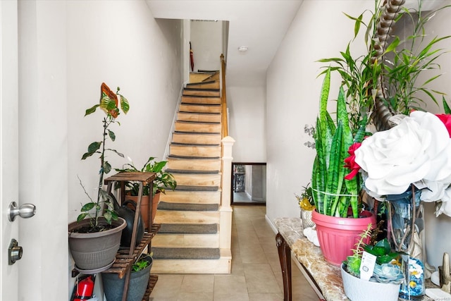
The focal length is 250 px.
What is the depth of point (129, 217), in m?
1.54
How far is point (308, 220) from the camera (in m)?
1.40
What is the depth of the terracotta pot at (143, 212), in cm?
195.2
